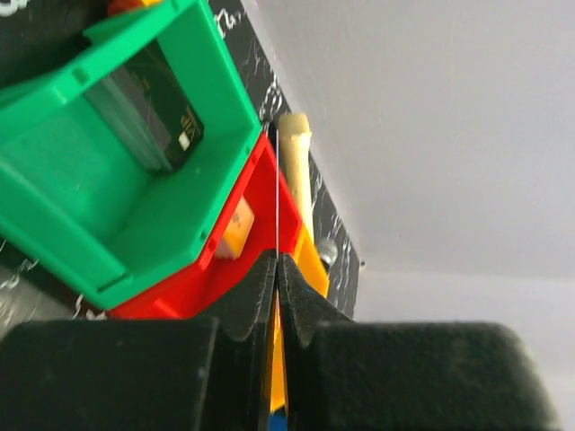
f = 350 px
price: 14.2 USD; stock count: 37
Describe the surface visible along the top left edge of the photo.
A dark surface with a white pattern

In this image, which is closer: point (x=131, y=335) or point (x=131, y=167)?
Point (x=131, y=335) is nearer.

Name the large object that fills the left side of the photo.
A green plastic bin

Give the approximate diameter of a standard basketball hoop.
About 18 inches (46 cm)

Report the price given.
The price is 14.2 USD.

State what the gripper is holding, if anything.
Nothing that can be seen

